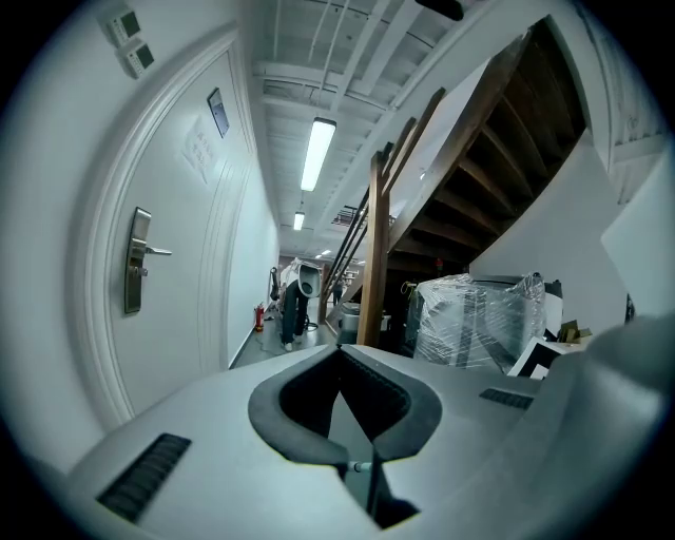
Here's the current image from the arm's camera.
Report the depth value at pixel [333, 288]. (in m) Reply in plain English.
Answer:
Around 3.17 metres.
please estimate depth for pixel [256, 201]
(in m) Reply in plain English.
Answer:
2.08 metres, roughly.
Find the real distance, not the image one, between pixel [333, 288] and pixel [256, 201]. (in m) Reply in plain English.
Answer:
Looks like 2.06 metres.
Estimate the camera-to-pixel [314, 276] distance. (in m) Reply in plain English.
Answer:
Close to 2.43 metres.
